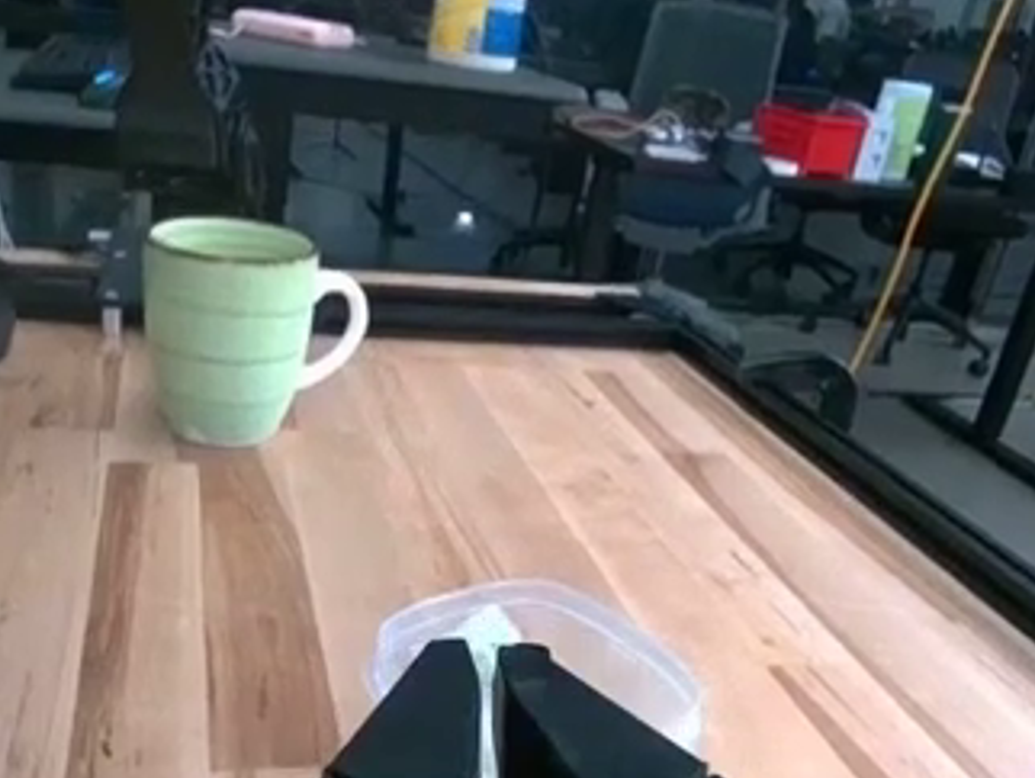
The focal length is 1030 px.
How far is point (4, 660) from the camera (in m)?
0.367
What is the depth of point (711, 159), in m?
2.662
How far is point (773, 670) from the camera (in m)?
0.419
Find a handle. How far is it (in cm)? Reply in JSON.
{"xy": [332, 281], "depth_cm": 56.8}
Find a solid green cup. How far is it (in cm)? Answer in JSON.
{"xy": [239, 278], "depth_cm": 49.9}
